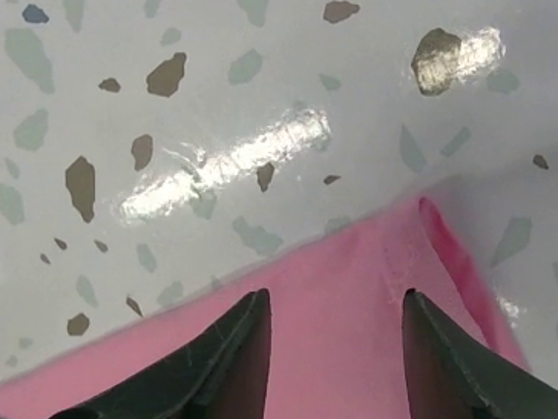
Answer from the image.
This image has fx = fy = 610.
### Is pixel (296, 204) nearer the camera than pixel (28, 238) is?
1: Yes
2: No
1: Yes

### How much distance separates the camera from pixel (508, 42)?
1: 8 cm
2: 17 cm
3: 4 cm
2: 17 cm

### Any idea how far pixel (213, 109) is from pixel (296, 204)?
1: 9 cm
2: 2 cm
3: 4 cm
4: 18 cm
3: 4 cm

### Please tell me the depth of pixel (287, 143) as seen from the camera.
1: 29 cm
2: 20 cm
2: 20 cm

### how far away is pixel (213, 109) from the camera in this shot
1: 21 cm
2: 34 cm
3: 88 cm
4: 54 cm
1: 21 cm

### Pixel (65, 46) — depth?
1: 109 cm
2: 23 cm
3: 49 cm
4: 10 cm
2: 23 cm

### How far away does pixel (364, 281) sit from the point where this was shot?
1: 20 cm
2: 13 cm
1: 20 cm

